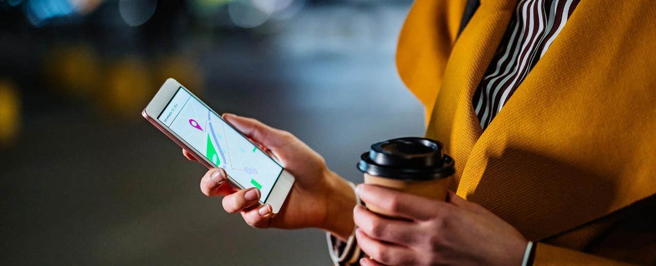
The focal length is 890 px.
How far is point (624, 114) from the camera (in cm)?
89.3
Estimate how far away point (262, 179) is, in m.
1.194
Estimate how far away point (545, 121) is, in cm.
92.9
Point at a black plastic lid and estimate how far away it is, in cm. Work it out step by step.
Location: (407, 160)
Endpoints: (360, 158), (454, 161)
Size in the image = √((454 - 360)² + (161 - 158)²) = 94 px
Actual size ≈ 8.9 cm
Distance from the camera = focal length × actual size / size in the image = 890 × 8.9 / 94 = 84.3 cm
